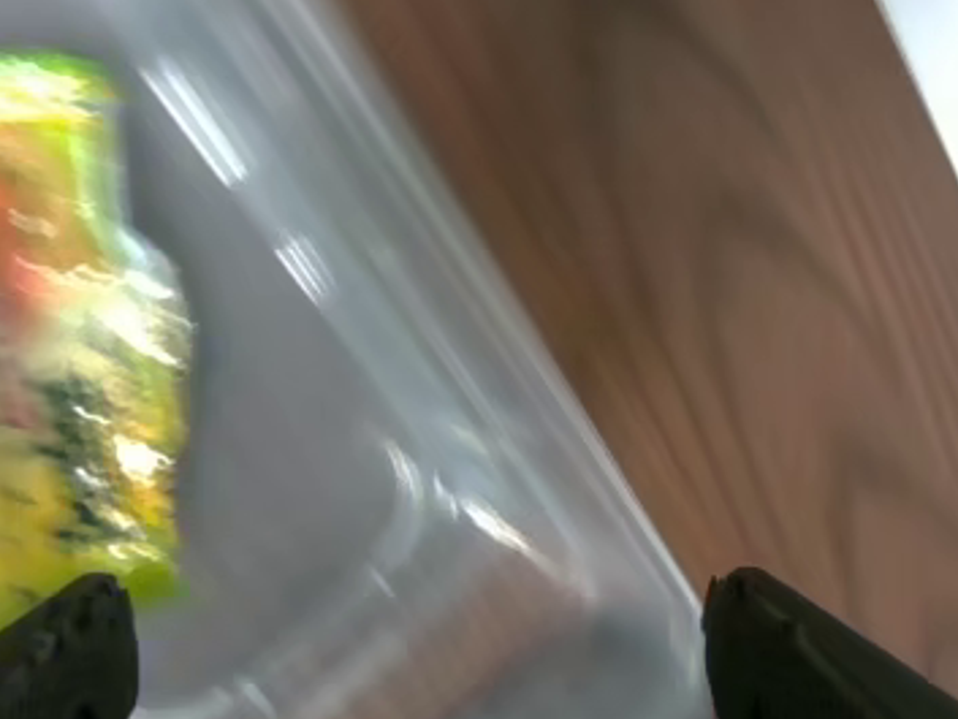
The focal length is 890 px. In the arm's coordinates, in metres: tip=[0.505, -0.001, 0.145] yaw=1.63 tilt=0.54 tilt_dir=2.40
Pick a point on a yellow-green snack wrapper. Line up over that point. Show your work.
Yellow-green snack wrapper: pixel (55, 332)
Going straight down, the gripper lands at: (188, 390)
Offset right in the picture ≈ -0.032 m
Offset up in the picture ≈ 0.018 m
Picture right, in the arm's axes = (cos(yaw), sin(yaw)) = (cos(1.63), sin(1.63)) = (-0.059, 0.998)
Picture up, in the arm's axes = (-sin(yaw), cos(yaw)) = (-0.998, -0.059)
Move = offset right × picture right + offset up × picture up = -0.032 × (-0.059, 0.998) + 0.018 × (-0.998, -0.059) = (-0.016, -0.033) m
Goal = tip + move = (0.505, -0.001) + (-0.016, -0.033) = (0.489, -0.034) m
Distance to move = √((-0.016)² + (-0.033)²) = 0.037 m
Lined up before moving (within 0.02 m)? 0.037 ≥ 0.02, so no
